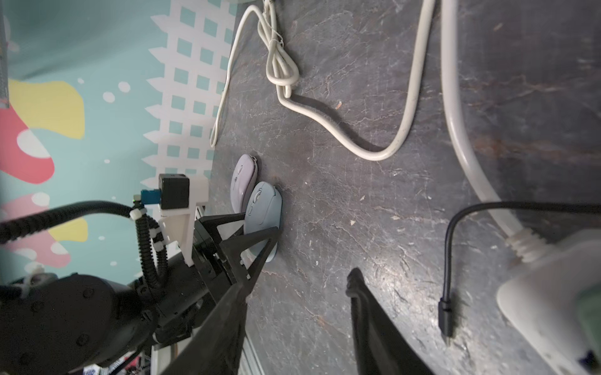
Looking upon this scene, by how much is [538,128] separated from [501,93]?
0.026 metres

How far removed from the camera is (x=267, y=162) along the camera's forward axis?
0.331 metres

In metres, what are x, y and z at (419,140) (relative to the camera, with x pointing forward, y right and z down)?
(0.157, 0.093, -0.028)

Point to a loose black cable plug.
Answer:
[444,313]

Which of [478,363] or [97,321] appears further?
[97,321]

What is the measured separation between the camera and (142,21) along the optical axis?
441 millimetres

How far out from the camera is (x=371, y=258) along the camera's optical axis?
184 millimetres

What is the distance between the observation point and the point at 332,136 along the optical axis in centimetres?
22.6

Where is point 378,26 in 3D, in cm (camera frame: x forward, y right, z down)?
(18.6, 7.4, -12.8)

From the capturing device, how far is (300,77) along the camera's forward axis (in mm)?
273

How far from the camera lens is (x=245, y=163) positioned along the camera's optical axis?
0.354 m

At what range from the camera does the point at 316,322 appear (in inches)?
9.18

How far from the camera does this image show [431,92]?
0.498 ft

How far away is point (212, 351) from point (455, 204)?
154mm

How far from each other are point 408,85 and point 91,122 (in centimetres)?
61.2

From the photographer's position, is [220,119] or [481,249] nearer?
[481,249]

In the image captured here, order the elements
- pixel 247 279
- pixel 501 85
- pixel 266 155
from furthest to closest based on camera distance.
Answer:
1. pixel 266 155
2. pixel 247 279
3. pixel 501 85

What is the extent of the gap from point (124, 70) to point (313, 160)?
0.487 meters

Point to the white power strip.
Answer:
(553, 311)
